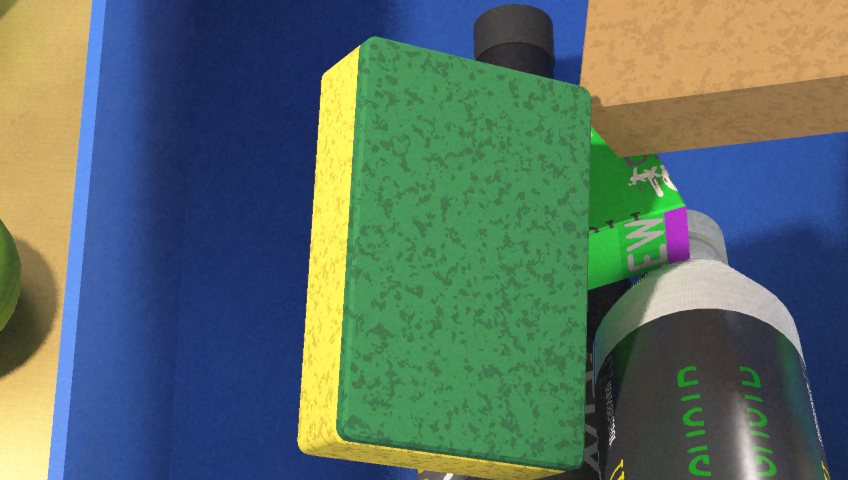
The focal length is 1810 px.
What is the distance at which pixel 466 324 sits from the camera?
0.495 m

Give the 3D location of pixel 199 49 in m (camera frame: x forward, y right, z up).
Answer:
(0.725, -0.090, 0.076)

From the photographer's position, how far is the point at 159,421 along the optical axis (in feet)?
2.028

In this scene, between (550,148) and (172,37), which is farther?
(172,37)

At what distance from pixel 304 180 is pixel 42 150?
10.5 cm

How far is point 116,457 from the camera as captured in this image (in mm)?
536

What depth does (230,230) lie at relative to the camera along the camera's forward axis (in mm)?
685

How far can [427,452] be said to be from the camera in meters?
0.489

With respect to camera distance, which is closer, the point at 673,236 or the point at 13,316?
the point at 673,236

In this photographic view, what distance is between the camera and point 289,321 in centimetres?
66.6

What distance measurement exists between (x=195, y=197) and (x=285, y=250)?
0.042 meters

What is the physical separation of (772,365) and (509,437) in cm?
8.1

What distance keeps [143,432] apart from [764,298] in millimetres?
202

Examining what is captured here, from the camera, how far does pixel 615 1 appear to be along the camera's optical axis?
55.0 centimetres

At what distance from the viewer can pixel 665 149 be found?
558 millimetres

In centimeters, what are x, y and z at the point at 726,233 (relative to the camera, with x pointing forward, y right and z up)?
(68.1, 11.4, 0.2)

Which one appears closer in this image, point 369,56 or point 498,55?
point 369,56
